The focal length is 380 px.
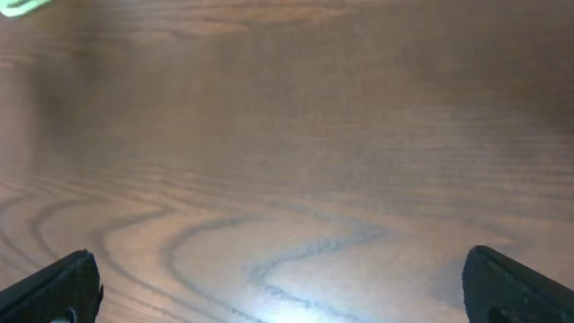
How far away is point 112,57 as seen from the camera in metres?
0.44

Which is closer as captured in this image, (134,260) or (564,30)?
(564,30)

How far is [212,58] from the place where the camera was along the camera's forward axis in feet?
1.23

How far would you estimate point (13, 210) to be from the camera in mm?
462

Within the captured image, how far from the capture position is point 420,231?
26.6cm

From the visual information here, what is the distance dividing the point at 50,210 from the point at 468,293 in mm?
467

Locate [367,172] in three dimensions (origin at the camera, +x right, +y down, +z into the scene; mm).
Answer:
(61, 8, 288)

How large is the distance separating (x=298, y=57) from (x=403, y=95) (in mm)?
100

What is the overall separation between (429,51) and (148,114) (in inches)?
11.07

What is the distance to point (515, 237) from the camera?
9.53 inches

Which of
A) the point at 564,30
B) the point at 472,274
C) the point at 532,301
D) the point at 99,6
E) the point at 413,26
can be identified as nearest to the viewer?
the point at 532,301

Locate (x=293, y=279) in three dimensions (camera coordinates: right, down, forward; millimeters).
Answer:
(5, 91, 297)

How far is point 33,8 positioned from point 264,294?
54.2cm

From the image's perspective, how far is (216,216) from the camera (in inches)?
13.24

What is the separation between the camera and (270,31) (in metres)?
0.35

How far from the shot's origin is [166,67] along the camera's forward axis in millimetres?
398

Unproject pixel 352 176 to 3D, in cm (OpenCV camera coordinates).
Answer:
(5.0, 1.1, 29.2)

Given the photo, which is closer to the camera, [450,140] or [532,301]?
[532,301]

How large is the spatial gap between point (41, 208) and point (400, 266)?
410 mm

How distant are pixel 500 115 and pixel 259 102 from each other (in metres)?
0.19

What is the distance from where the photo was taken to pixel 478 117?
0.864ft

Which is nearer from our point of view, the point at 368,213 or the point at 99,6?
the point at 368,213

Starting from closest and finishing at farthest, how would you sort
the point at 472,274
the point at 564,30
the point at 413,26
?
the point at 472,274 < the point at 564,30 < the point at 413,26
